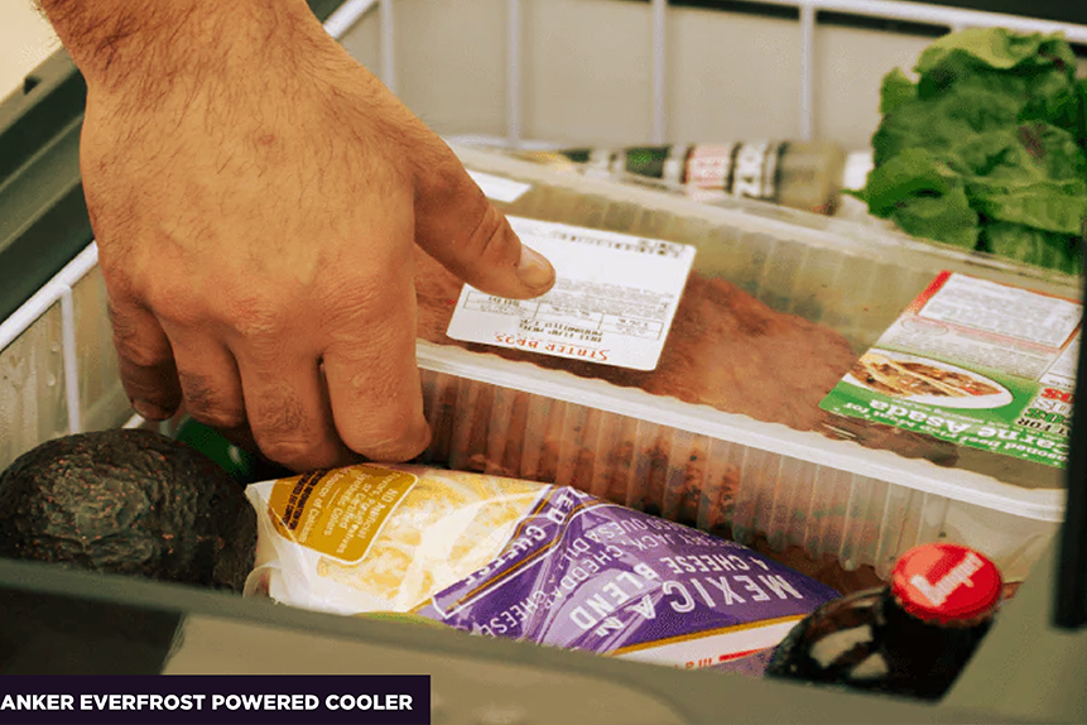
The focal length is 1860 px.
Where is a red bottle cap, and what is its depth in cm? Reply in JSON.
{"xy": [946, 582], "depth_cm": 44.9}
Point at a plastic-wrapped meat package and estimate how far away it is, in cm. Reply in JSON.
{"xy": [688, 371], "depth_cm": 60.7}
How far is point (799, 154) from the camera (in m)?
0.752
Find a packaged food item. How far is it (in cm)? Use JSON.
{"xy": [701, 375], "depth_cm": 60.7}
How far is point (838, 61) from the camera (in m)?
0.762
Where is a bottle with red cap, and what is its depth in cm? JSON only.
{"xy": [900, 627], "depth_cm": 46.1}
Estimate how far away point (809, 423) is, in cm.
58.6
